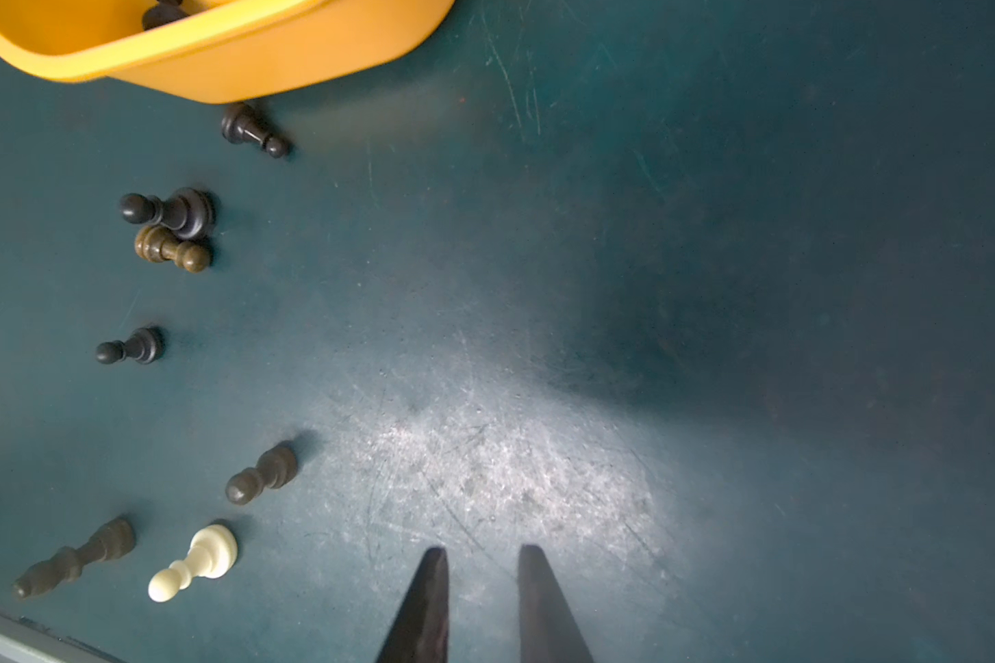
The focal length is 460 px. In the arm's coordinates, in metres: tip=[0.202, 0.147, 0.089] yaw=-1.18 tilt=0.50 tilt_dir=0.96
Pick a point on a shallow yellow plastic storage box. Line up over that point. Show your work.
Shallow yellow plastic storage box: pixel (307, 11)
Where the gripper would land: (469, 580)
Error right in the picture ≈ -0.051 m
Error up in the picture ≈ 0.124 m
Picture right, in the arm's axes = (cos(yaw), sin(yaw)) = (cos(-1.18), sin(-1.18)) = (0.381, -0.925)
Picture up, in the arm's axes = (-sin(yaw), cos(yaw)) = (0.925, 0.381)
Move = error right · picture right + error up · picture up = -0.051 · (0.381, -0.925) + 0.124 · (0.925, 0.381) = (0.095, 0.094) m
New position = tip + move = (0.202, 0.147) + (0.095, 0.094) = (0.297, 0.241) m
Distance to move = √(0.095² + 0.094²) = 0.134 m
Lined up before moving (within 0.02 m)? 0.134 ≥ 0.02, so no
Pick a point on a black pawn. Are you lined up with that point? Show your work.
Black pawn: pixel (142, 347)
Where the gripper would land: (469, 580)
Error right in the picture ≈ -0.178 m
Error up in the picture ≈ 0.031 m
Picture right, in the arm's axes = (cos(yaw), sin(yaw)) = (cos(-1.18), sin(-1.18)) = (0.381, -0.925)
Picture up, in the arm's axes = (-sin(yaw), cos(yaw)) = (0.925, 0.381)
Move = error right · picture right + error up · picture up = -0.178 · (0.381, -0.925) + 0.031 · (0.925, 0.381) = (-0.039, 0.176) m
New position = tip + move = (0.202, 0.147) + (-0.039, 0.176) = (0.163, 0.323) m
Distance to move = √((-0.039)² + 0.176²) = 0.180 m
Lined up (within 0.02 m)? 0.180 ≥ 0.02, so no
